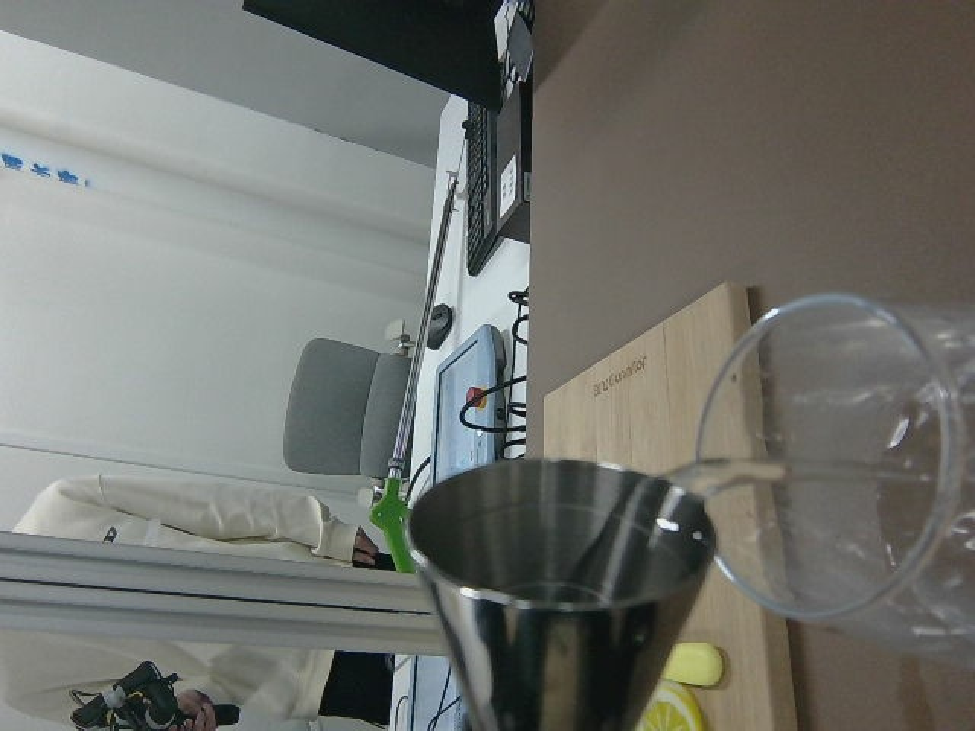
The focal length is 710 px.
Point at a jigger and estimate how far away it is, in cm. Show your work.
Position in the image: (576, 638)
Edge pixels: (430, 595), (695, 595)
Span in pixels = 695 - 430 = 265 px
True span: about 6.6 cm
Distance from the camera = focal length * true span / span in pixels = 710 * 6.6 / 265 = 17.7 cm
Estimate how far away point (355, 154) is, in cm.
231.7
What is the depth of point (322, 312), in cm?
279.2
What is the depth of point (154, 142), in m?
2.278
